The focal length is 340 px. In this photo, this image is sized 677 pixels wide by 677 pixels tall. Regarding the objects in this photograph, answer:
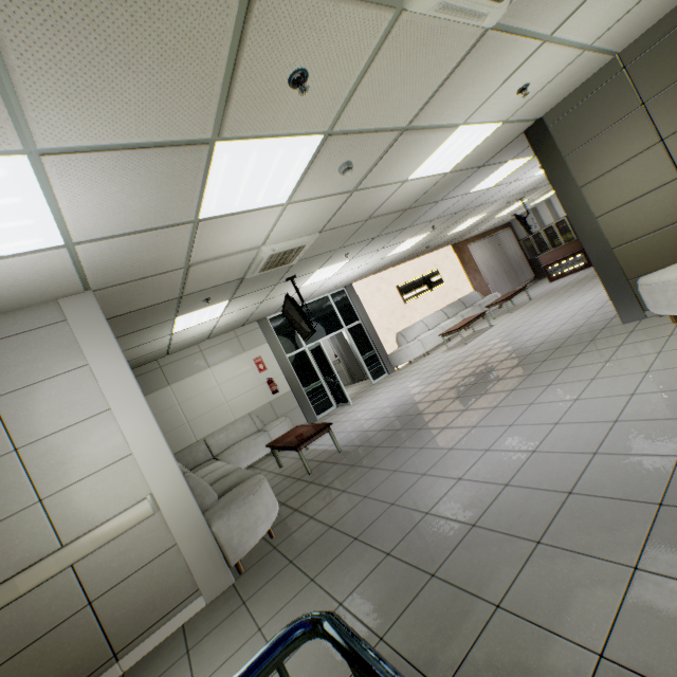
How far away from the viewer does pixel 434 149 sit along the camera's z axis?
13.8ft

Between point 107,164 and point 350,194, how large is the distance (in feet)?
9.33

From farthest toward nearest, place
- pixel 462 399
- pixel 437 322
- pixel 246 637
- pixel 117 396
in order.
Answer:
1. pixel 437 322
2. pixel 462 399
3. pixel 117 396
4. pixel 246 637

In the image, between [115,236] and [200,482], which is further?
[200,482]

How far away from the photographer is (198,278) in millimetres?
4523

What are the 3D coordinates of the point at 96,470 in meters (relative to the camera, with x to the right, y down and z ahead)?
(-2.25, 1.22, 3.14)

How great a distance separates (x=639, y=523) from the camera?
1912 mm

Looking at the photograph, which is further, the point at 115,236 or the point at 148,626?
the point at 148,626

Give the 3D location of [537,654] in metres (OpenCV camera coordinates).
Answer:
(0.91, 1.44, 1.54)

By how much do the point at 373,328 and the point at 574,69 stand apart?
8.11 m

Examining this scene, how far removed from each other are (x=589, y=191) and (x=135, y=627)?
7.36m

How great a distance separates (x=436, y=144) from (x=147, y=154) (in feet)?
10.8

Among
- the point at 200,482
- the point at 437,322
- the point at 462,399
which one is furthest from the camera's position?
the point at 437,322

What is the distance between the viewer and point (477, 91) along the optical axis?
133 inches

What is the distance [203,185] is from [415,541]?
331 centimetres

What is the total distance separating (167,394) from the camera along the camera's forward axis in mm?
8062

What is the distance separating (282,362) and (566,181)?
24.3 feet

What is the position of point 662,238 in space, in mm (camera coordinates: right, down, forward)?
(4265, -1315, 4453)

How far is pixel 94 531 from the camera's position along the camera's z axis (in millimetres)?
2990

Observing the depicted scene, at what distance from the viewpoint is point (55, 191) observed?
209 centimetres

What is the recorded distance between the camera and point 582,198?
16.1 feet

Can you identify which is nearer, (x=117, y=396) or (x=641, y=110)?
(x=117, y=396)

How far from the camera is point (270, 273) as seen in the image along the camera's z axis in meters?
5.86
